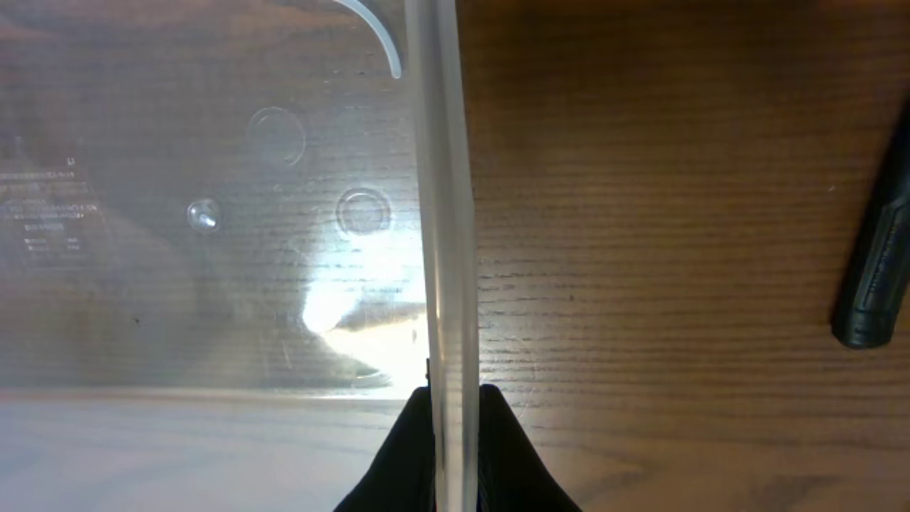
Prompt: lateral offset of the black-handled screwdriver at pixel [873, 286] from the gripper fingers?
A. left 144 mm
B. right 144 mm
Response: B

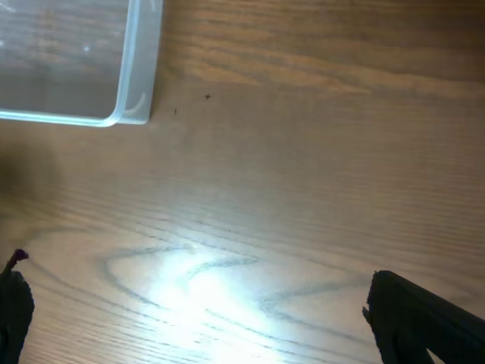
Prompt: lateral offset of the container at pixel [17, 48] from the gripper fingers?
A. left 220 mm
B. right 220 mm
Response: A

